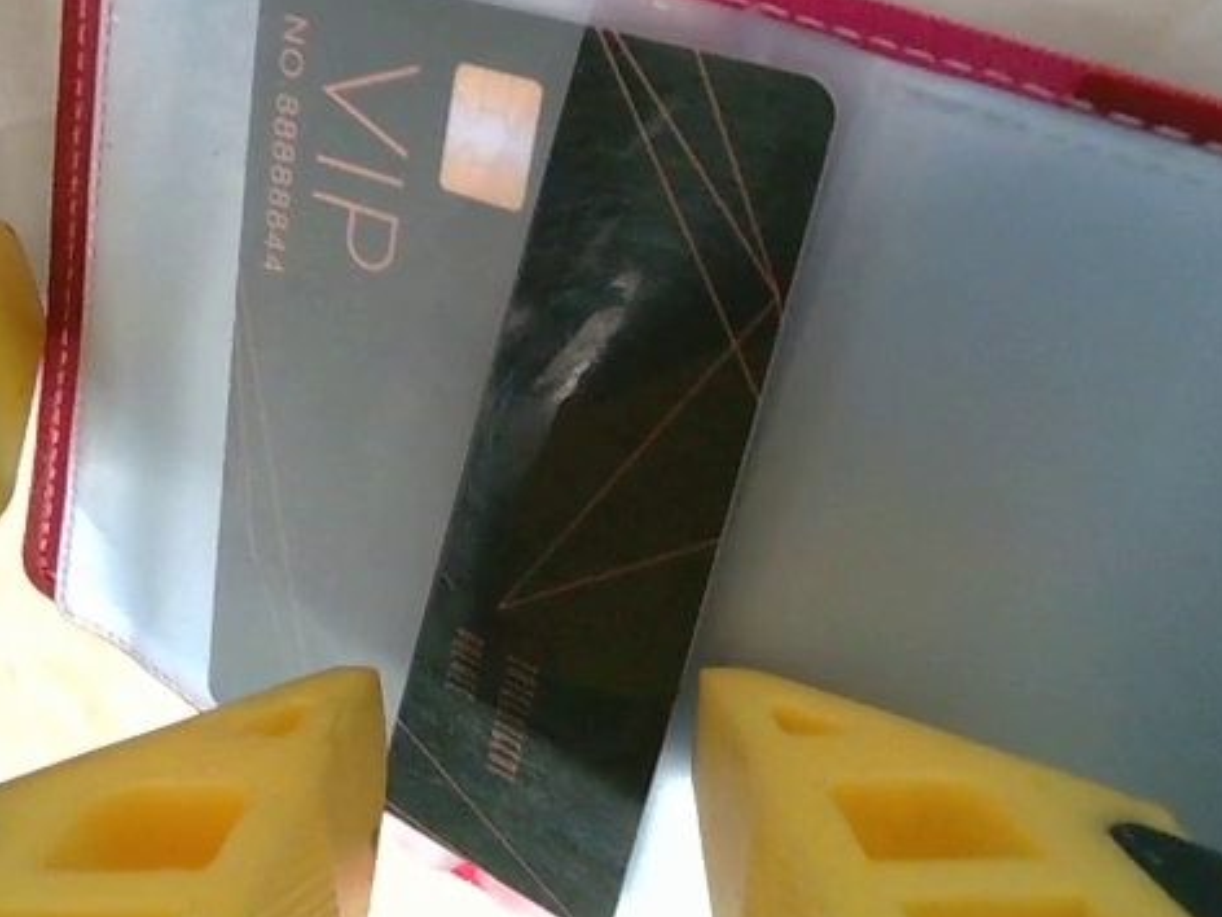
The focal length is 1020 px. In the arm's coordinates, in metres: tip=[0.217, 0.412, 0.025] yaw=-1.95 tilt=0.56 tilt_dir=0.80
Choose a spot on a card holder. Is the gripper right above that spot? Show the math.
Card holder: at (1104, 400)
Spot straight below the gripper: (582, 673)
Error right in the image ≈ 0.041 m
Error up in the image ≈ 0.034 m
Image right, in the arm's axes = (cos(yaw), sin(yaw)) = (cos(-1.95), sin(-1.95)) = (-0.370, -0.929)
Image up, in the arm's axes = (-sin(yaw), cos(yaw)) = (0.929, -0.370)
Move = error right × image right + error up × image up = 0.041 × (-0.370, -0.929) + 0.034 × (0.929, -0.370) = (0.016, -0.051) m
Target = tip + move = (0.217, 0.412) + (0.016, -0.051) = (0.233, 0.361) m
Length of the move = √(0.016² + (-0.051)²) = 0.053 m
Lined up (within 0.02 m)? 0.053 ≥ 0.02, so no
